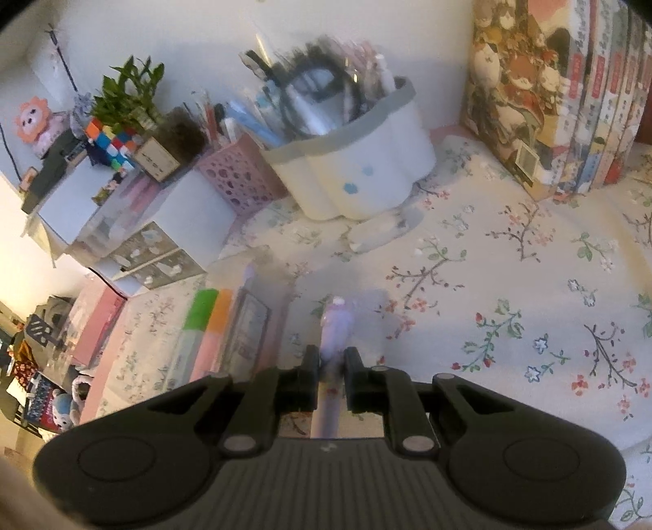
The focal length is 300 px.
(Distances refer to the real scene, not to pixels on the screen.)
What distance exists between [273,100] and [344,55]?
0.215 feet

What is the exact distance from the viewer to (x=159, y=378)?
0.26 metres

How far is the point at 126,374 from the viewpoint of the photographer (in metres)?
0.31

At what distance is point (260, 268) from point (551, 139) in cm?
23.0

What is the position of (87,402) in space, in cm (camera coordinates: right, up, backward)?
(-37.2, -18.4, -33.0)

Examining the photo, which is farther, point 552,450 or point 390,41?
point 390,41

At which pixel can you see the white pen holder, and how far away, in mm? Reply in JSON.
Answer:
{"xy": [359, 179], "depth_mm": 226}

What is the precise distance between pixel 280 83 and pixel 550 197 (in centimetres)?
22.5

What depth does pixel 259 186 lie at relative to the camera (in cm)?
35.2

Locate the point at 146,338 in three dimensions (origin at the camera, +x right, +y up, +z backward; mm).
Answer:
(-227, -69, -327)

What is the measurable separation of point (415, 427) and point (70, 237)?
419 millimetres

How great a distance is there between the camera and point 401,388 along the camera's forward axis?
8.2 centimetres

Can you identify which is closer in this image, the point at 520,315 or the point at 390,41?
the point at 520,315

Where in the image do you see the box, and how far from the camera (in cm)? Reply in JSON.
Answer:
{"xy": [261, 310], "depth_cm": 21.6}

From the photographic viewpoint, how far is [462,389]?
0.08 meters

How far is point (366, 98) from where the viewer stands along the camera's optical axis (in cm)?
19.6

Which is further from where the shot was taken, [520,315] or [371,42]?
[371,42]

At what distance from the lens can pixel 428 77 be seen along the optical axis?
266 mm

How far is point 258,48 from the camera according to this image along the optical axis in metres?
0.26
